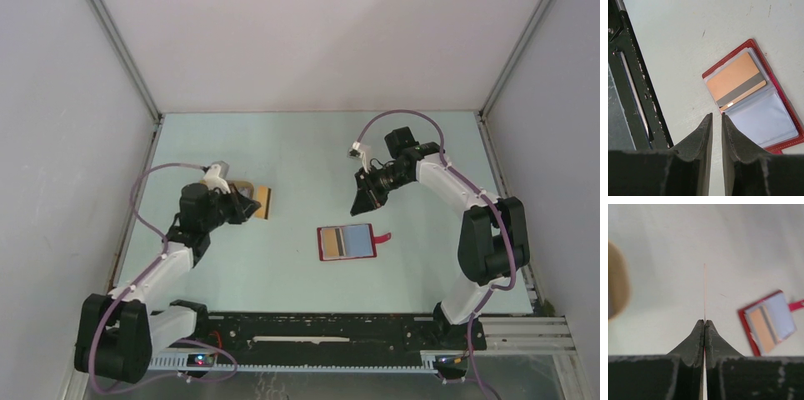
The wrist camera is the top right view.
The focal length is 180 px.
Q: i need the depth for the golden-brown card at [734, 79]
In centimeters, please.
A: Roughly 26.1 centimeters.
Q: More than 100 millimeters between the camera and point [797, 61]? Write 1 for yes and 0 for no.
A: 1
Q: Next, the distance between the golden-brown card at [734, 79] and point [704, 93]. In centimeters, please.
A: That's roughly 7.1 centimeters.
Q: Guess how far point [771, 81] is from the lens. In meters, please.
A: Its depth is about 0.233 meters.
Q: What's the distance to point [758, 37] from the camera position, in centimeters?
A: Close to 24.3 centimeters.
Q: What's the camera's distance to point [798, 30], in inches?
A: It's 8.4 inches away.
